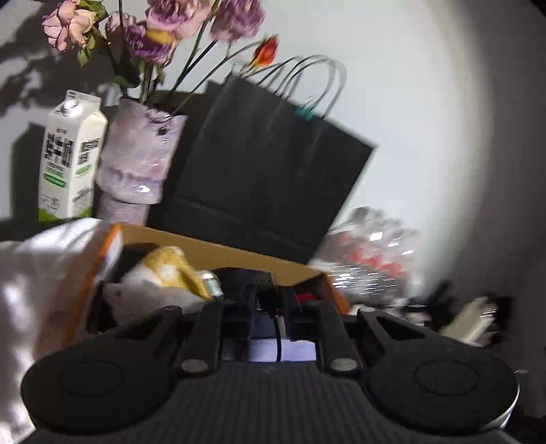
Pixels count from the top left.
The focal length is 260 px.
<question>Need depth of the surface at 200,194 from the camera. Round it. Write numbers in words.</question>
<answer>thirty-eight centimetres</answer>
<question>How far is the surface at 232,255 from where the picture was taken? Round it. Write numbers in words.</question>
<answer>thirty-five centimetres</answer>
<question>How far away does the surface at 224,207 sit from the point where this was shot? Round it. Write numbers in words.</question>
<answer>thirty-nine centimetres</answer>
